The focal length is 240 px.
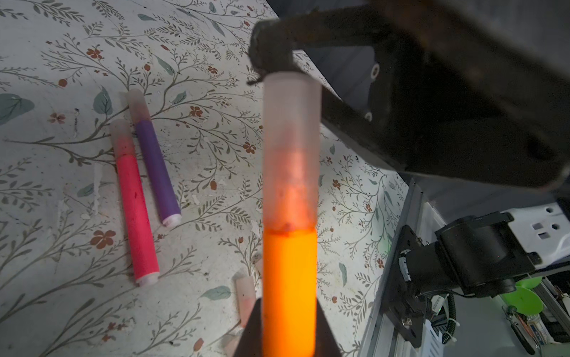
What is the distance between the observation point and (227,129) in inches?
11.88

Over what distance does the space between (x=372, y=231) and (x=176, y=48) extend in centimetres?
38.3

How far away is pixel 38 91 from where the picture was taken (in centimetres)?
19.3

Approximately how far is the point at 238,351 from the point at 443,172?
87 millimetres

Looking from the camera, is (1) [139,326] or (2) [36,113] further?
(2) [36,113]

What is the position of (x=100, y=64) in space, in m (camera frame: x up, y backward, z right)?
(0.106, -0.237, -0.184)

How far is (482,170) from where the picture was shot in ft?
0.24

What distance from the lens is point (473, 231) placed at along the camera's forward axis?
298mm

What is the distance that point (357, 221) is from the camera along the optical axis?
1.247 feet

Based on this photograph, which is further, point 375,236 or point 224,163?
point 375,236

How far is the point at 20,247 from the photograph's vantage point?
147 millimetres

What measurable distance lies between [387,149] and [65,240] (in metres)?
0.20

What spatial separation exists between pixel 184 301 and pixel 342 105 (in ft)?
0.58

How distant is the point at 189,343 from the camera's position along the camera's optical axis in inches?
6.91

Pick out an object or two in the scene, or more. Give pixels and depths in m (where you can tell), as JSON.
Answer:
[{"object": "capped pink pen", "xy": [136, 215], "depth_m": 0.182}, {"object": "translucent cap", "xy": [290, 137]}, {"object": "orange pen", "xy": [288, 285]}]

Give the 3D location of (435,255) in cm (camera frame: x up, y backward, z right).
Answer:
(-10.3, -34.4, 21.4)

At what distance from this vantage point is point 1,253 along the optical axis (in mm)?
141
